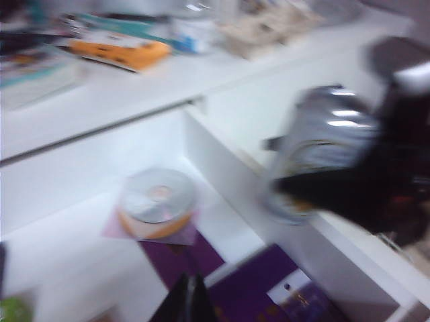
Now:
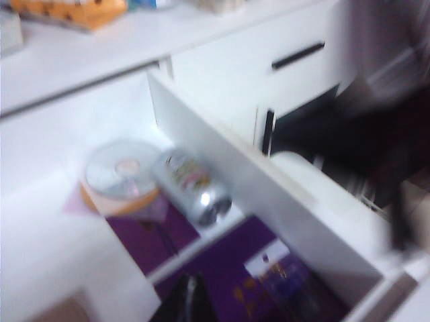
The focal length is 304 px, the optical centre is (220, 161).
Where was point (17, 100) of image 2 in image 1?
[72, 131]
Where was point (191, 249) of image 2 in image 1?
[215, 274]
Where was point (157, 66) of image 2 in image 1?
[192, 104]
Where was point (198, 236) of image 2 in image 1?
[223, 262]
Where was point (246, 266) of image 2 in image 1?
[268, 294]
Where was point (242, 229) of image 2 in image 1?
[265, 257]
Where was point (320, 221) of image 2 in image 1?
[340, 252]
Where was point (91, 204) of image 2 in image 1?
[125, 226]
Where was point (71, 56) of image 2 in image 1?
[120, 94]
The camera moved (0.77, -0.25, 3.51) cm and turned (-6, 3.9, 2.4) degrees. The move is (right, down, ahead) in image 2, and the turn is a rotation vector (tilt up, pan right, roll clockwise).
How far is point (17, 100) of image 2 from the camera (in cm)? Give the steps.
In image 1: (72, 131)
Lens distortion: small
With the camera's turn undone = (72, 131) rotated by (6, -3.9, -2.4) degrees = (41, 104)
Shift in x = 41 - 17 = 24 px
Pixels from centre = 41 - 220 = -179 px
Depth = (focal length * move right - pixels from centre * move ahead) / shift = (304 * 0.77 - (-179) * 3.51) / 24 = (234.08 - (-628.29)) / 24 = 862.37 / 24 = 35.9 cm
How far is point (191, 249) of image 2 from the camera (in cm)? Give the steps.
In image 1: (215, 274)
Lens distortion: small
With the camera's turn undone = (215, 274) rotated by (6, -3.9, -2.4) degrees = (199, 240)
Shift in y = 240 - 249 = -9 px, too small to triangulate
Depth ≈ 38.0 cm
